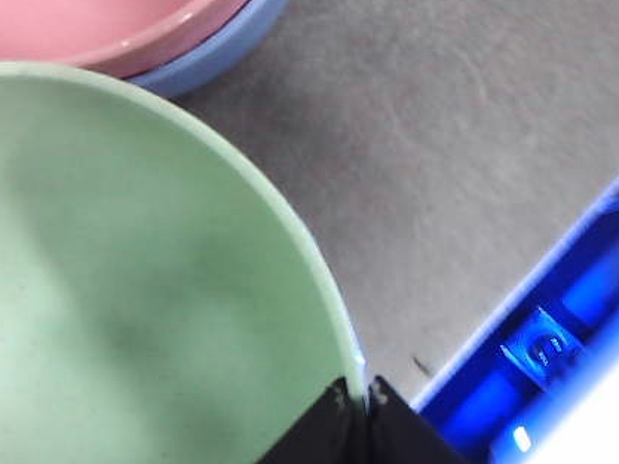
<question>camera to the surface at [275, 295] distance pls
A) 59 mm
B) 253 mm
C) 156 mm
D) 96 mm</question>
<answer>C) 156 mm</answer>
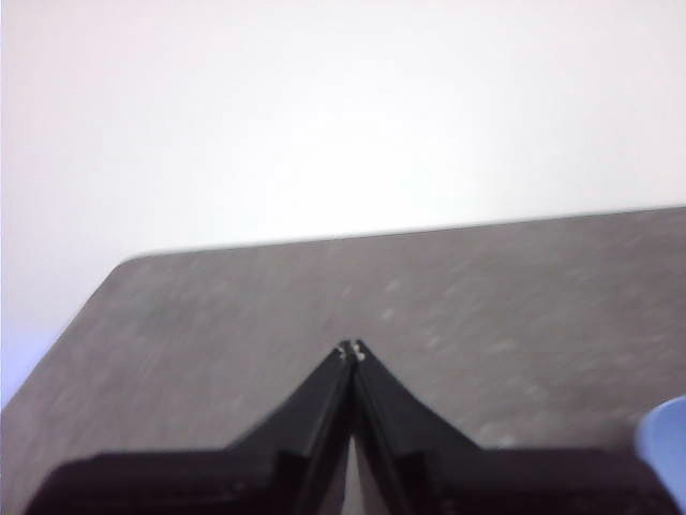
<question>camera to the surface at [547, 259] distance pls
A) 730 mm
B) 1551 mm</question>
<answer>A) 730 mm</answer>
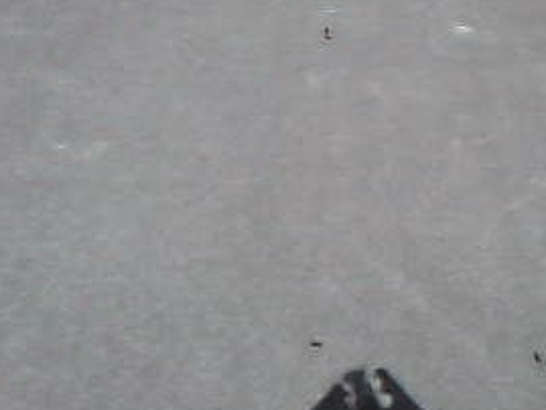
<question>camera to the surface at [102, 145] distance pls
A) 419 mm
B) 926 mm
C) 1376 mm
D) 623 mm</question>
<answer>A) 419 mm</answer>
